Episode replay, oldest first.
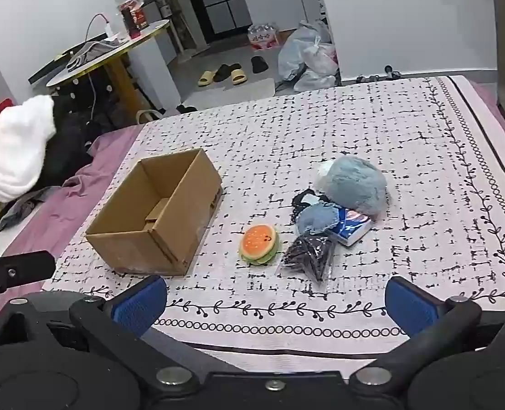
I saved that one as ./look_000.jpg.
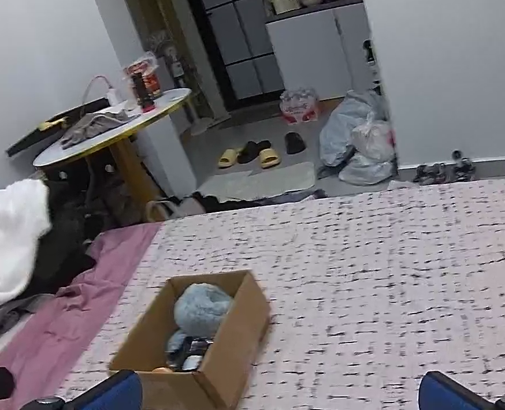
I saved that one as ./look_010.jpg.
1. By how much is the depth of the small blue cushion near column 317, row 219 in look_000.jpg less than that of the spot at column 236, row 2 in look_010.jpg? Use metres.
2.794
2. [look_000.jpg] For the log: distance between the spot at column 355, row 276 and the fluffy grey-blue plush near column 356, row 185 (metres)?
0.122
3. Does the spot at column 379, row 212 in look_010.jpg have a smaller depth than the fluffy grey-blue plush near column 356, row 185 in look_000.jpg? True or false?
false
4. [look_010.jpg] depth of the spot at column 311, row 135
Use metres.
2.614
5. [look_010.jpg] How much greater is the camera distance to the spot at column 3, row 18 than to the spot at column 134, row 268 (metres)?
0.701
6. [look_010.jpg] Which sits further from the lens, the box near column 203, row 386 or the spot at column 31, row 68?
spot at column 31, row 68
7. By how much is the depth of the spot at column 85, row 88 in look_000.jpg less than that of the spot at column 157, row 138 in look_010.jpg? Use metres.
0.609
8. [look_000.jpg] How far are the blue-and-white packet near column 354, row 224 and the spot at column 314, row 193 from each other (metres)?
0.107
